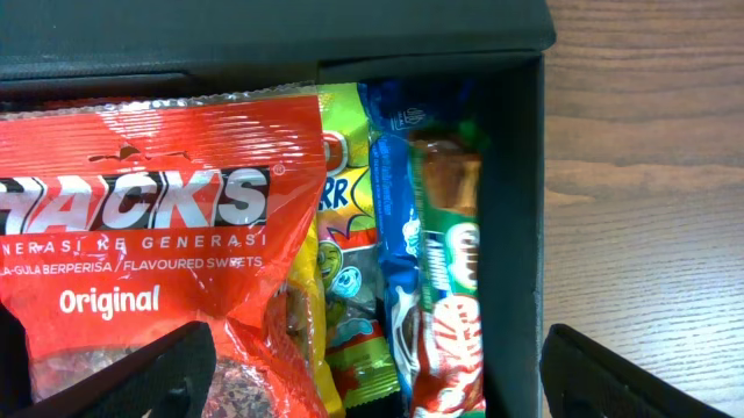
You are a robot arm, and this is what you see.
**Project the fingertip-to-yellow packet at x=306, y=302 vector onto the approach axis: how long is it? (Unit: centimeters) Format: JSON**
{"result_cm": 5.6}

**Is the yellow packet at x=306, y=302 further left than the gripper is? Format: JSON**
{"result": true}

